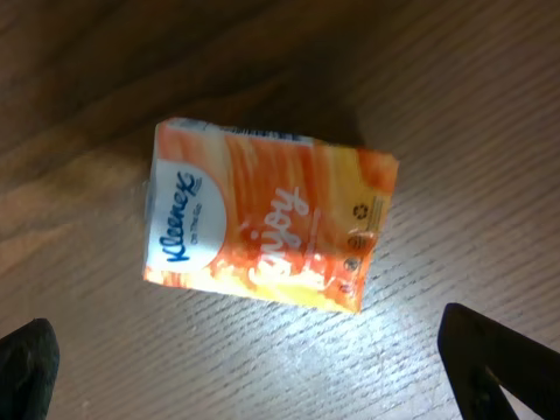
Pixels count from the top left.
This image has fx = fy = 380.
How far from the surface at (288, 337) is the surface at (179, 366) in millimeters? No need to be exact. Number only.

49

what is distance of the surface at (494, 16) to the camera
Measure in millimeters. No need to be exact. Number only.

135

Depth-wise, which is further back, the surface at (13, 159) or the surface at (179, 366)?

surface at (179, 366)

